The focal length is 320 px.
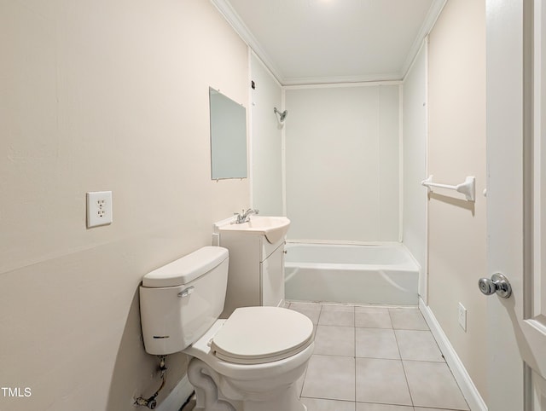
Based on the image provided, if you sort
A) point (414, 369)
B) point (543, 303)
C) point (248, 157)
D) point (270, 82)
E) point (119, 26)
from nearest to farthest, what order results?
1. point (543, 303)
2. point (119, 26)
3. point (414, 369)
4. point (248, 157)
5. point (270, 82)

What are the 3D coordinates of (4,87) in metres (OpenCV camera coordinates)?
(-0.68, -0.30, 0.82)

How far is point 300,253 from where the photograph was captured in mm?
3953

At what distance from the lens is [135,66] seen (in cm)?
132

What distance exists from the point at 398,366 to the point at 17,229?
2.11 m

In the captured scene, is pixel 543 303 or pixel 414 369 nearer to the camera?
pixel 543 303

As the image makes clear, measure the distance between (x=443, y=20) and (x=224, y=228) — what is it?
1.99 m

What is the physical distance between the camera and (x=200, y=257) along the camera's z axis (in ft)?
5.40

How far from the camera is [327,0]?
219cm

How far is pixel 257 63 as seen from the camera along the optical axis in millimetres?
3037

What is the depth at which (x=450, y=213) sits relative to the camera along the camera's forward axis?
2.02m

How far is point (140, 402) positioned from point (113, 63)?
1354mm

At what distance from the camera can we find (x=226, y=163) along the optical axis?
230 centimetres

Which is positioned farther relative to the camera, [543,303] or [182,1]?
[182,1]

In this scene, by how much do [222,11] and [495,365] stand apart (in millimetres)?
2381

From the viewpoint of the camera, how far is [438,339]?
227cm

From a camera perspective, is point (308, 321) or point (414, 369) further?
point (414, 369)

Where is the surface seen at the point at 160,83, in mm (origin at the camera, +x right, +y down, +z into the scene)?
(-521, -568, 1505)

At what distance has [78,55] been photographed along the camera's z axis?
1.04 m

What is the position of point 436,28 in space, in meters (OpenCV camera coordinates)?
(1.16, -1.26, 2.31)

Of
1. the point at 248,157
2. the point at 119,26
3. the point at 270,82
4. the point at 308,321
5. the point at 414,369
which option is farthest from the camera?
the point at 270,82

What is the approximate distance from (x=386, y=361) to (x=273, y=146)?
243cm

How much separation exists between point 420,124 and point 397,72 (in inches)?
44.1
